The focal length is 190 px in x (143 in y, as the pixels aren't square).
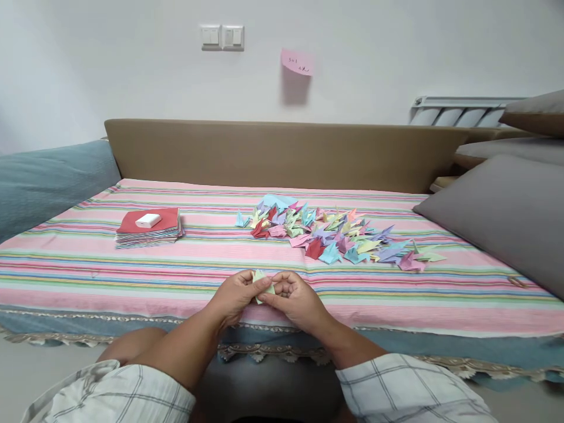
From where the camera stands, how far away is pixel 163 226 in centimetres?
43.1

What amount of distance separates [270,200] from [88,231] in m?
0.580

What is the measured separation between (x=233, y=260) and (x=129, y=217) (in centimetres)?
32.2

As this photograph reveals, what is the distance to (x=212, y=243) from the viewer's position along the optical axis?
469 mm

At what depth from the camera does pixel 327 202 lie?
0.781m

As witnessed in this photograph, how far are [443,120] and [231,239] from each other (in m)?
1.175

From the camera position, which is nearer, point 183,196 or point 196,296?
point 196,296

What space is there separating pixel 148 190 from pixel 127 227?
13.18 inches

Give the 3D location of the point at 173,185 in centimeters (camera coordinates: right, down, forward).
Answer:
(-47.0, -14.9, 74.4)

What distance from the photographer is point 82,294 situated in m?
0.306

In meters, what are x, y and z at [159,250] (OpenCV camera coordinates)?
(-0.306, 0.129, 0.421)

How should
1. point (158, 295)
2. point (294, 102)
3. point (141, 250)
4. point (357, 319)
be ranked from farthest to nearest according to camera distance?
point (294, 102)
point (141, 250)
point (357, 319)
point (158, 295)

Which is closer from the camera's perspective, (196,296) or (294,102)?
(196,296)

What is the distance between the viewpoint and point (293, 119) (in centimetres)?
91.0

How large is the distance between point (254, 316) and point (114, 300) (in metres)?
0.276

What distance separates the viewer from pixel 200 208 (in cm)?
65.8

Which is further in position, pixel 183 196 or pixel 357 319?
pixel 183 196

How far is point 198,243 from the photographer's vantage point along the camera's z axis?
46.5 centimetres

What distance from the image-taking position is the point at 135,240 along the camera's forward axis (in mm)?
390

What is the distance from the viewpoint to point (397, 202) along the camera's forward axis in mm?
851

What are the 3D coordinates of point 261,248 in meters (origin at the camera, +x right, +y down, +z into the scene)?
(-0.056, 0.128, 0.480)

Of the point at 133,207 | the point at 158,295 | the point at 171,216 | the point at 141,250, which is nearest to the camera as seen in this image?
the point at 158,295

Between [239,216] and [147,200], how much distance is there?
1.305ft
